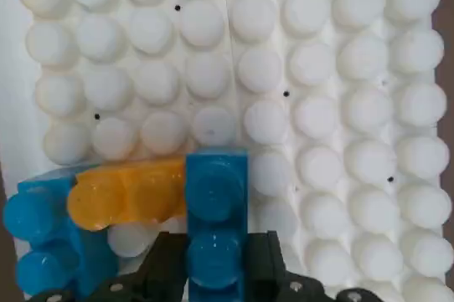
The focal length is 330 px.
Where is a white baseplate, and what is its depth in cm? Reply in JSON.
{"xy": [301, 48], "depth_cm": 19.1}
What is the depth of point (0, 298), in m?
0.24
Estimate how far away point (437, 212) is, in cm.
19.6
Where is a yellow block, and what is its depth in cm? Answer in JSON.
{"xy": [144, 191], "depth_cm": 16.3}
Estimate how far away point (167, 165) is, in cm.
17.5
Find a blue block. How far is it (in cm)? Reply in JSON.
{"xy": [71, 258], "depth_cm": 17.3}
